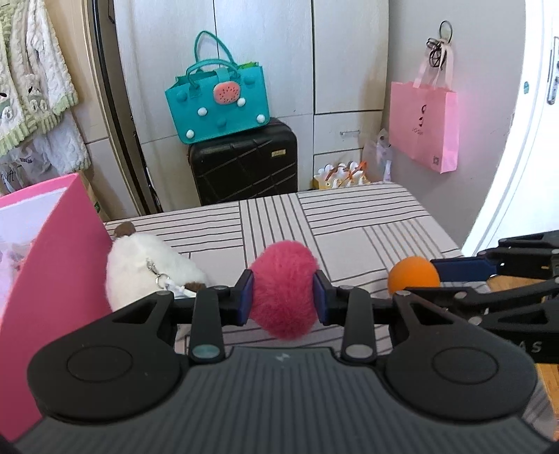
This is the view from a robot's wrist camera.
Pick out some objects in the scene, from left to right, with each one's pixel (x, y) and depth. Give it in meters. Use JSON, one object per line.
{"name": "white plush toy", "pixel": [139, 265], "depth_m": 0.148}
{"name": "teal handbag", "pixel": [214, 98], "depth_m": 0.645}
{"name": "black suitcase", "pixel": [262, 161], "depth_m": 0.785}
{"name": "white wardrobe", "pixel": [324, 62], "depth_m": 0.831}
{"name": "clear plastic bag", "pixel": [377, 154], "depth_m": 1.029}
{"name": "pink tote bag", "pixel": [423, 126], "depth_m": 0.697}

